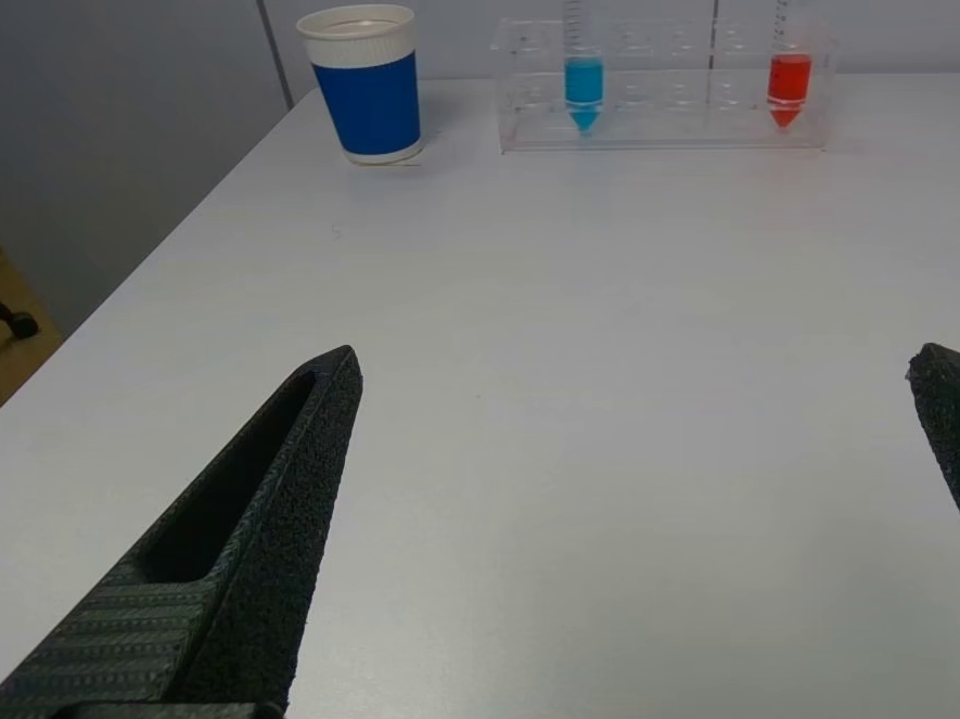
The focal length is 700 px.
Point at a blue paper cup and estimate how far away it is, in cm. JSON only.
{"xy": [358, 36], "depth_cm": 45.0}
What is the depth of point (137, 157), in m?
0.77
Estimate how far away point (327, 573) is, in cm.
24.9
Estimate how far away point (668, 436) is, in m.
0.29
